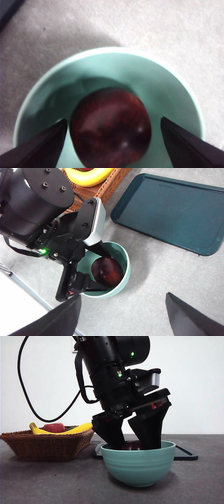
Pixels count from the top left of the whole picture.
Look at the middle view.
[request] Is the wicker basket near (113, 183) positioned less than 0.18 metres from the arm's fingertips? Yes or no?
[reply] no
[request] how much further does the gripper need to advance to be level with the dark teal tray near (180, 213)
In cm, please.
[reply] 28.7 centimetres
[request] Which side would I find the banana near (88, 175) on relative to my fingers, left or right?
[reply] left
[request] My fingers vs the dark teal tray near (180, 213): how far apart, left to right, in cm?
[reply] right: 12.7 centimetres
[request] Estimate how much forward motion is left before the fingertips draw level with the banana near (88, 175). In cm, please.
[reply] 41.7 centimetres
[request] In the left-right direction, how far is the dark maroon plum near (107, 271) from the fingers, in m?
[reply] left: 0.030 metres
